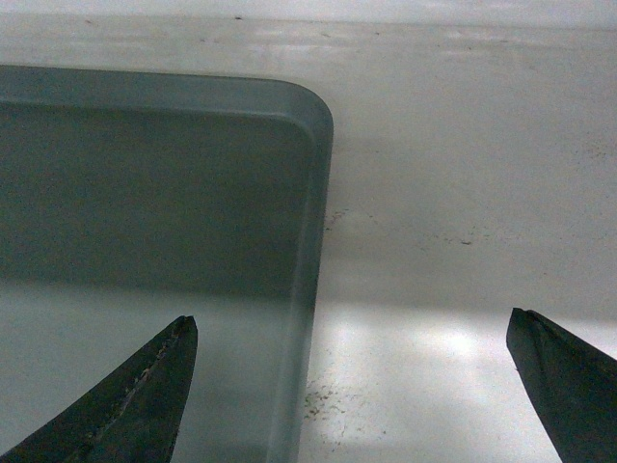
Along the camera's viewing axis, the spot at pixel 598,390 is 2.9 inches out.
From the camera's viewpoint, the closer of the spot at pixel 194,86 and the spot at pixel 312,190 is the spot at pixel 312,190.
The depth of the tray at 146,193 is 7.0 inches.
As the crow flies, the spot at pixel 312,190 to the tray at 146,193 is 3.0 inches.
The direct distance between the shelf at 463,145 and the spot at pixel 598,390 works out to 5.8 inches.
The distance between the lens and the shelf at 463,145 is 7.7 inches.
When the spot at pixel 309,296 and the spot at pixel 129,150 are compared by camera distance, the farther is the spot at pixel 129,150.
